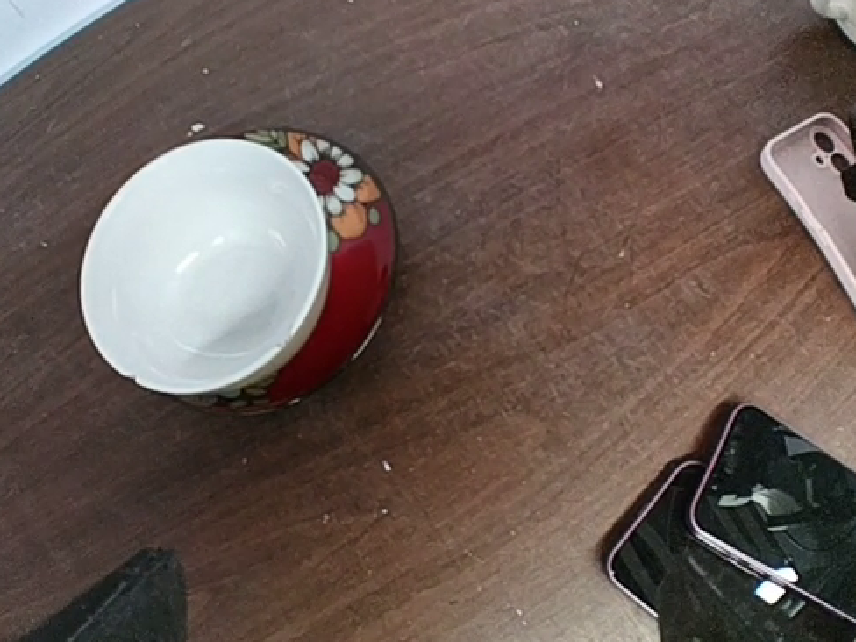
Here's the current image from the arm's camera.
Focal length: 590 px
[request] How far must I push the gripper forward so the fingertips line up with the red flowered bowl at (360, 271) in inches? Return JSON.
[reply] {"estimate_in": 7.9}
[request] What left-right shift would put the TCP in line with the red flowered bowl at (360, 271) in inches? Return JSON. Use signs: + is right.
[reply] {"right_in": -1.2}
